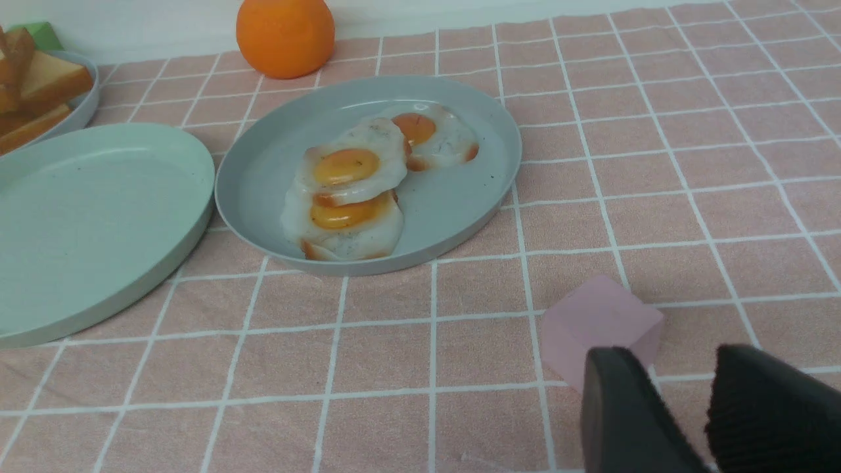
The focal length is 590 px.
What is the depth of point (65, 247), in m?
0.359
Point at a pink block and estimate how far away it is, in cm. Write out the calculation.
Pixel: (598, 322)
Endpoints: (566, 382), (632, 294)
Size in the image = √((632 − 566)² + (382 − 294)²) = 110 px
Actual size ≈ 4.6 cm
Distance from the camera = focal length × actual size / size in the image = 590 × 4.6 / 110 = 24.7 cm
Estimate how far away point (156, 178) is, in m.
0.399
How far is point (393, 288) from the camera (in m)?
0.309
